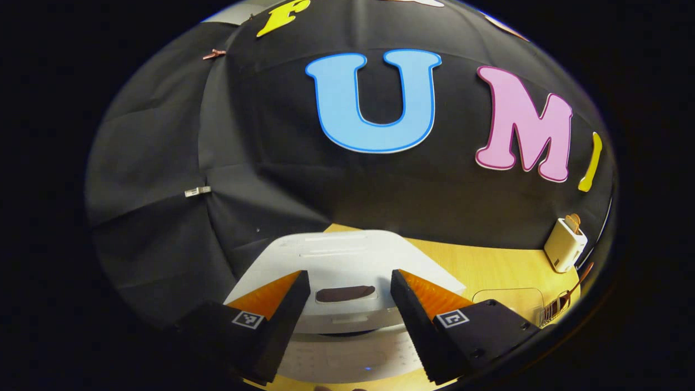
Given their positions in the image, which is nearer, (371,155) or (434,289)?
(434,289)

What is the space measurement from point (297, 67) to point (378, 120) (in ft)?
0.994

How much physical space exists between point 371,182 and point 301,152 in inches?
9.04

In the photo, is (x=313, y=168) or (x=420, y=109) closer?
(x=420, y=109)

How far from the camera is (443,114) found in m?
0.311

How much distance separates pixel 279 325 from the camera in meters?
0.070

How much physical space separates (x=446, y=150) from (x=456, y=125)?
2.85 inches

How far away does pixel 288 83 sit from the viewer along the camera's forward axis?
0.395 m

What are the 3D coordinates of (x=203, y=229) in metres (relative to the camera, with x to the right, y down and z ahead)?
(-0.573, 0.153, 0.525)

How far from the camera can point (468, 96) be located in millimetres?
263

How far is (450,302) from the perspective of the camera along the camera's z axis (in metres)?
0.080

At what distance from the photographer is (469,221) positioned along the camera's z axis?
0.420 meters

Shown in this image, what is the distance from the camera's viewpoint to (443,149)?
13.86 inches

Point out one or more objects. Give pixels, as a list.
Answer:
- white rice cooker [350, 262]

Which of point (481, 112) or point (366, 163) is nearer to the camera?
point (481, 112)

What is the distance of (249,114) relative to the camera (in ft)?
1.605

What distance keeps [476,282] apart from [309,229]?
624mm

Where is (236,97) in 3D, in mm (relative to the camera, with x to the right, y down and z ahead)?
(-411, -416, 466)
